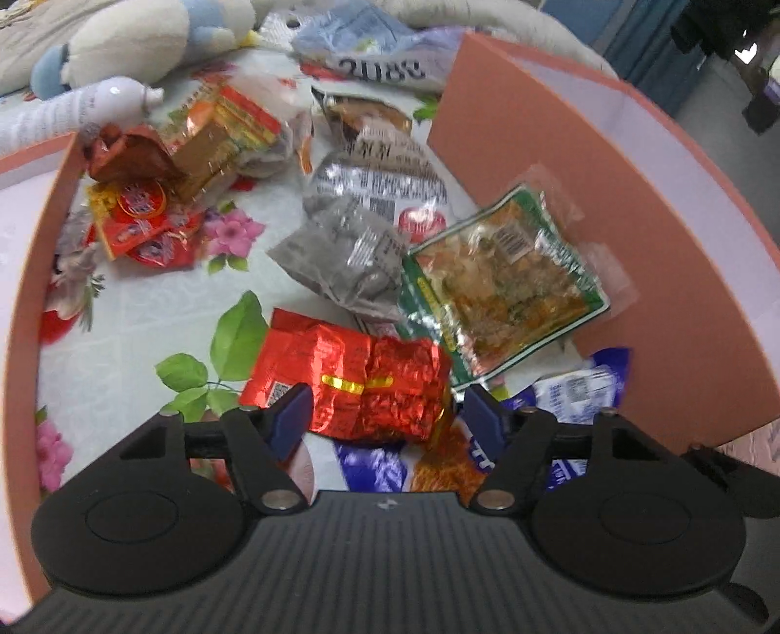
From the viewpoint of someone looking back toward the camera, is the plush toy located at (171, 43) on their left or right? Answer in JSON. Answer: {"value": "right"}
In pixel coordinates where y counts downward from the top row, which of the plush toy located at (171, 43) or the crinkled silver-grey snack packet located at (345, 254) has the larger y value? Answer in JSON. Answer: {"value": "the crinkled silver-grey snack packet"}
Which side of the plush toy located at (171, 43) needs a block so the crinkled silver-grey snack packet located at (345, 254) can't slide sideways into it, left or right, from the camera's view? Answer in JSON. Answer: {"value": "right"}
